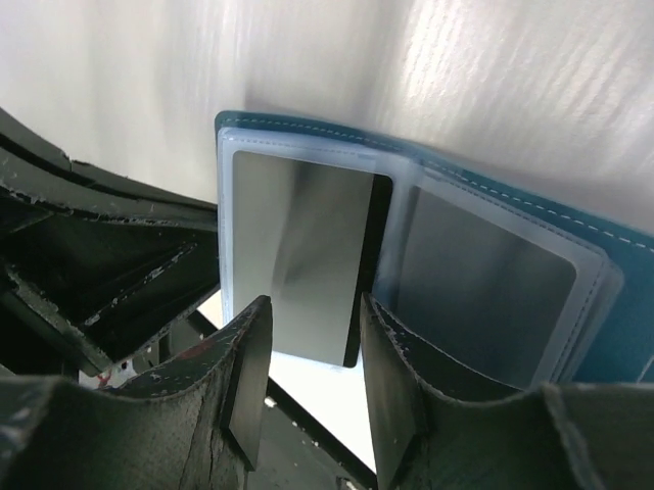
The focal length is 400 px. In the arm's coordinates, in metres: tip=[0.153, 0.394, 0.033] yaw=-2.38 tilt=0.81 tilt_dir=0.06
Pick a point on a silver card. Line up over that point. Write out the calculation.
Silver card: at (300, 255)
Going straight down, the gripper lands at: (324, 297)
Gap right in the picture ≈ -0.008 m
Gap up in the picture ≈ 0.016 m
Picture right, in the arm's axes = (cos(yaw), sin(yaw)) = (cos(-2.38), sin(-2.38)) = (-0.724, -0.690)
Picture up, in the arm's axes = (-sin(yaw), cos(yaw)) = (0.690, -0.724)
Move = gap right · picture right + gap up · picture up = -0.008 · (-0.724, -0.690) + 0.016 · (0.690, -0.724) = (0.017, -0.006) m
Goal = tip + move = (0.153, 0.394) + (0.017, -0.006) = (0.170, 0.388) m
Length of the move = √(0.017² + (-0.006)²) = 0.018 m
Lined up before the move (within 0.02 m)? 0.018 < 0.02, so yes
